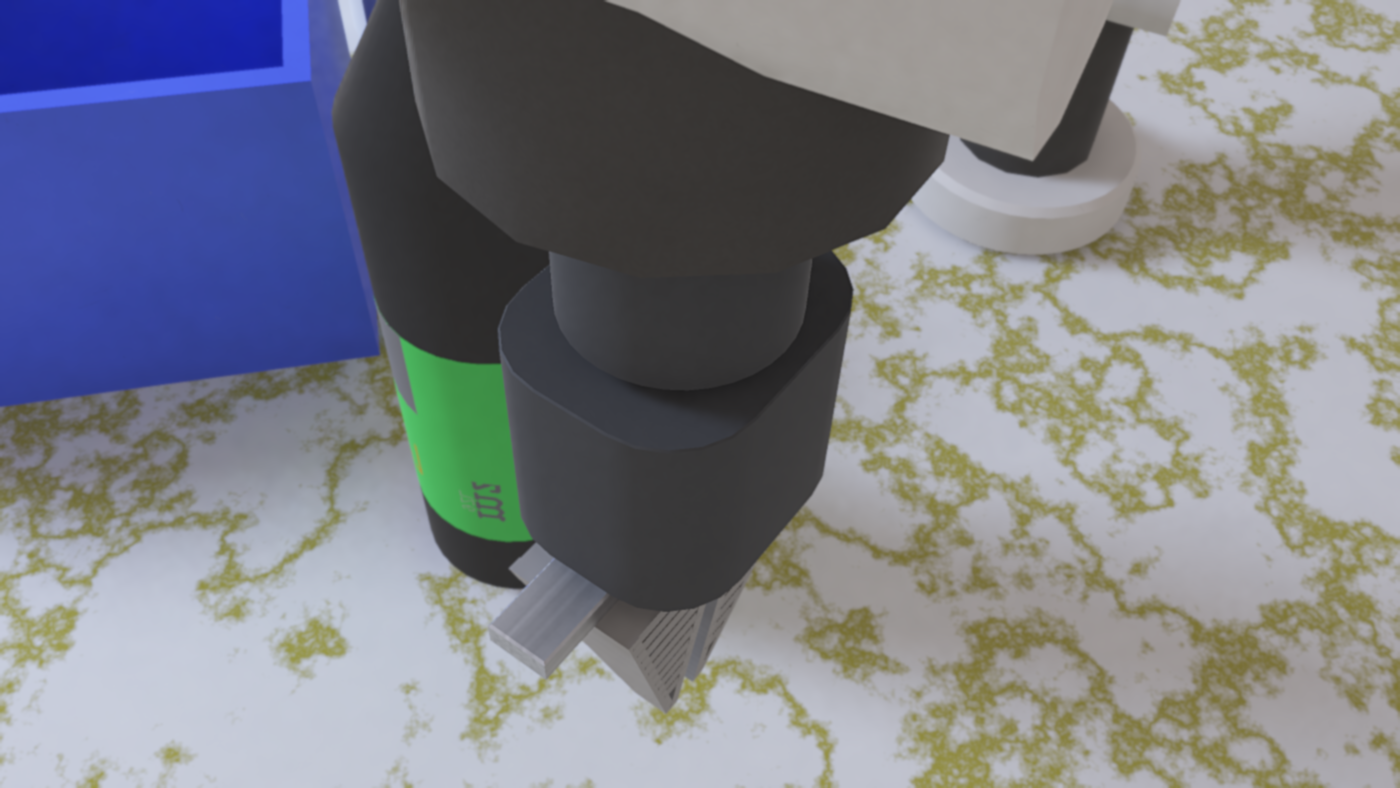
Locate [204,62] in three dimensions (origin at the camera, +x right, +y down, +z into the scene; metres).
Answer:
(-0.273, -0.183, 0.712)

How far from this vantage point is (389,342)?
0.466 meters

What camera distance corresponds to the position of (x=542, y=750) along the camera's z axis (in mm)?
521

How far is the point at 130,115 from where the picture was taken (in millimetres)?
507

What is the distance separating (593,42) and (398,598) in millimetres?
459

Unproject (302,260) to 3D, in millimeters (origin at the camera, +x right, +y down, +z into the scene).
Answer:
(-180, -61, 585)

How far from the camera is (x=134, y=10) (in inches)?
26.73

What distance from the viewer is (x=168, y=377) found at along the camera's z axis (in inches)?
24.66

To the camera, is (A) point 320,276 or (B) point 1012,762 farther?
(A) point 320,276

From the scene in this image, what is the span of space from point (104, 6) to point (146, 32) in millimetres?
24

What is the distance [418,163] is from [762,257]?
0.800 feet

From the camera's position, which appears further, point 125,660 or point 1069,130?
point 1069,130

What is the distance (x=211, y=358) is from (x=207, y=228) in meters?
0.086

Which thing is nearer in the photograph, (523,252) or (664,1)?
(664,1)

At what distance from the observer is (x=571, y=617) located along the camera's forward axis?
9.19 inches

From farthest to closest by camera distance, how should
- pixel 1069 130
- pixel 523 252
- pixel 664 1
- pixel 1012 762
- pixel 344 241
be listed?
pixel 1069 130, pixel 344 241, pixel 1012 762, pixel 523 252, pixel 664 1

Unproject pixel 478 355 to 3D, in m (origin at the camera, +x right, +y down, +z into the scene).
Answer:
(-0.076, -0.013, 0.441)

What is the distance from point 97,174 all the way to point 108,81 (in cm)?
21.5

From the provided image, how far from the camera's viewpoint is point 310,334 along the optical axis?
0.624m

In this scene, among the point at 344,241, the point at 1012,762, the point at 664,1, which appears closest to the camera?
the point at 664,1

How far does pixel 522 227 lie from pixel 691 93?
3.3 centimetres

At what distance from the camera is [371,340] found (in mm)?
636

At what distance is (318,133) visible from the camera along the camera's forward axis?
0.533m
